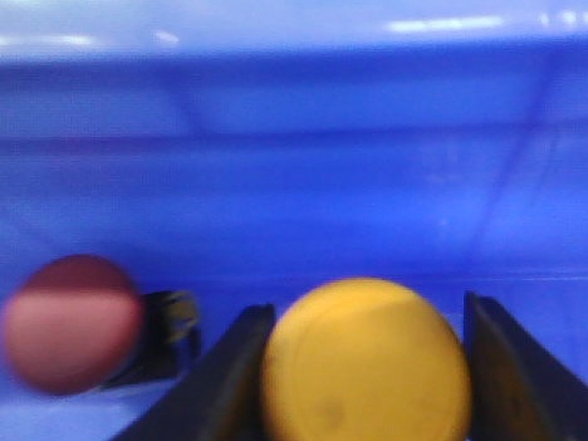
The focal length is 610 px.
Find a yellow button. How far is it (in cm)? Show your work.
Location: (366, 382)
Endpoints: (261, 386), (469, 386)
Size in pixels = 469 - 261 = 208 px
Real size ≈ 3.5 cm
Depth = focal length × real size / size in pixels = 610 × 3.5 / 208 = 10.3 cm
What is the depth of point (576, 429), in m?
0.073
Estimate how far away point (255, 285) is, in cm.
23.3
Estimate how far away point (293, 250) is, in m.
0.196
